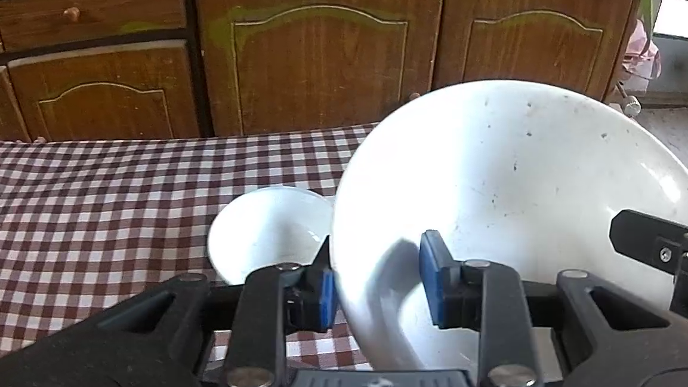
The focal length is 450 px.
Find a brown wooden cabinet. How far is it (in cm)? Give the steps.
Location: (320, 48)
Edge pixels: (203, 53), (436, 45)
Apparent span = sqrt((436 - 203)**2 + (53 - 45)**2) = 233 px
True span ~ 36.8 cm
Distance from the camera = focal length * true span / apparent span = 450 * 36.8 / 233 = 71.1 cm
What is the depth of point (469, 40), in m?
0.70
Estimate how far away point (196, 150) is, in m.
0.58
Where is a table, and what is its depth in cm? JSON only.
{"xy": [86, 203], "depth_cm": 46.1}
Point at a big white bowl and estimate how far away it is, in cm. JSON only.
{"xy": [523, 203], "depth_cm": 18.5}
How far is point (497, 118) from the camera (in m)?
0.18
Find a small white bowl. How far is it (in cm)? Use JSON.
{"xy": [265, 232], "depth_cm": 42.7}
